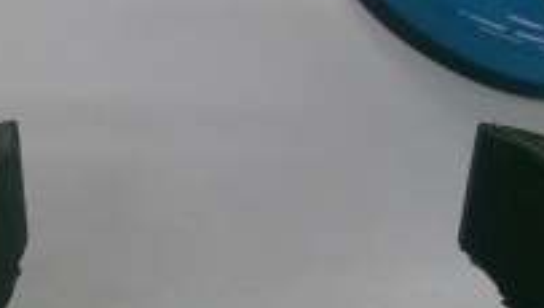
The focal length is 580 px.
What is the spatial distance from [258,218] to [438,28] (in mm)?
119

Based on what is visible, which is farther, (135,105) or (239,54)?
(239,54)

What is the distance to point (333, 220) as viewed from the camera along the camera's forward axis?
17.4cm

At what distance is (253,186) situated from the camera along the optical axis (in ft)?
0.564

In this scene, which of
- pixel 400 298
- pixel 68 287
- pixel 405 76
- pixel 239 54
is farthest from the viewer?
pixel 405 76

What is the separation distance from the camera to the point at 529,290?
3.61 inches

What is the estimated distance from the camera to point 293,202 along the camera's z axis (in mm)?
173

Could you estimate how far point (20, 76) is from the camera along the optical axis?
167 mm

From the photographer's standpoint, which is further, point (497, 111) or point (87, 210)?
point (497, 111)

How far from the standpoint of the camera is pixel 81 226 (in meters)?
0.144

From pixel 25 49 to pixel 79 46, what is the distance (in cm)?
1.7

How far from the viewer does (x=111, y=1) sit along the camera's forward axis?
0.201m

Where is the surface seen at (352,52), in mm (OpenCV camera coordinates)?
(29, -39, 228)

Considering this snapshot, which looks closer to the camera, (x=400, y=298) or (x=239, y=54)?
(x=400, y=298)

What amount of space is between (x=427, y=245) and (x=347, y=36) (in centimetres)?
9.1

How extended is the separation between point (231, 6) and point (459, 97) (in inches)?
3.65

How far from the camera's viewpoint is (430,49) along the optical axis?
0.788 feet

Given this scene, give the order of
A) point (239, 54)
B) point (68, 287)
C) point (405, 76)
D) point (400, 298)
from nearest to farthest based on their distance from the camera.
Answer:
point (68, 287)
point (400, 298)
point (239, 54)
point (405, 76)

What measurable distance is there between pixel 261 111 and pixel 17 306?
3.86 inches

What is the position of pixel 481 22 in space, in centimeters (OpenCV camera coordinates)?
(7.8, -5.0, 23.4)

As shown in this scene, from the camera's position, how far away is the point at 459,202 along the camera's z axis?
0.646 ft

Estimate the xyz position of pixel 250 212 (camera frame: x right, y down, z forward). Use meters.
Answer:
(-0.007, 0.017, 0.166)

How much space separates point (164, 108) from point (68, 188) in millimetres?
43
